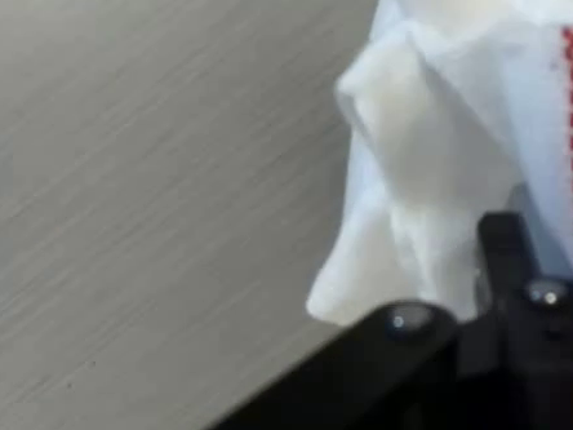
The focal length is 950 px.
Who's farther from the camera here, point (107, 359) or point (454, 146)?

point (107, 359)

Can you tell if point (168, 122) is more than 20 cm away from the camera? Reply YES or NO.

YES

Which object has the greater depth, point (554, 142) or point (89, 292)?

point (89, 292)

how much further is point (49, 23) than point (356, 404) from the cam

about 32.5 cm

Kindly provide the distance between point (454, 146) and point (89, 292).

about 32.8 cm

